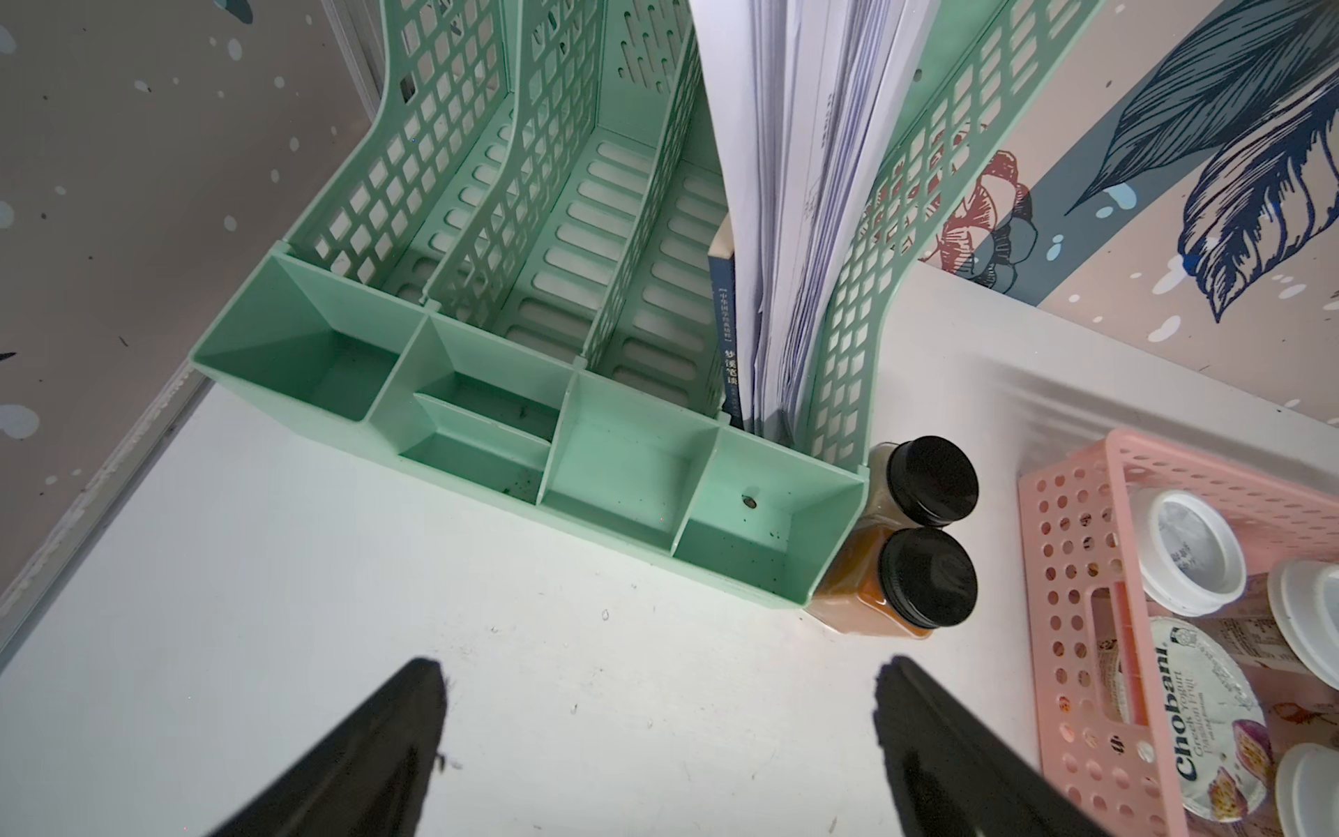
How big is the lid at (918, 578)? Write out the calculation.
True size ~ 4.5 cm
Edge pixels: (880, 584), (974, 570)
Size in pixels = sqrt((974 - 880)**2 + (584 - 570)**2) = 95 px
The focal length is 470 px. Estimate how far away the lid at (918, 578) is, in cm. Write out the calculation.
Distance = focal length * true size / size in pixels = 470 * 4.5 / 95 = 22.3 cm
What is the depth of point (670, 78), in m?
0.371
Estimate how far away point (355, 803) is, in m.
0.068
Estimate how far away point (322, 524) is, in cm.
27.6
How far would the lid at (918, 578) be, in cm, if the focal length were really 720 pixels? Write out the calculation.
Distance = focal length * true size / size in pixels = 720 * 4.5 / 95 = 34.1 cm
